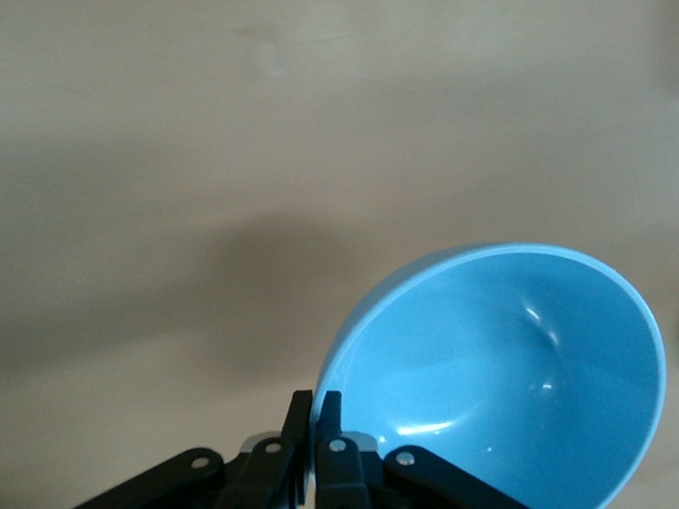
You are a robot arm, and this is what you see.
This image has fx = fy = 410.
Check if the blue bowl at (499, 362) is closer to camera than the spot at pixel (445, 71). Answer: Yes.
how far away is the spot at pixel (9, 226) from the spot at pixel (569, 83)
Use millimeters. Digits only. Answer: 404
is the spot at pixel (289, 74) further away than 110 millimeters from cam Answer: Yes.
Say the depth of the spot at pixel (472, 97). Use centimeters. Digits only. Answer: 30.2
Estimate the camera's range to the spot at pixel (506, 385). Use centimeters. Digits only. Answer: 18.1
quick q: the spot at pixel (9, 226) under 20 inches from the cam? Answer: Yes.
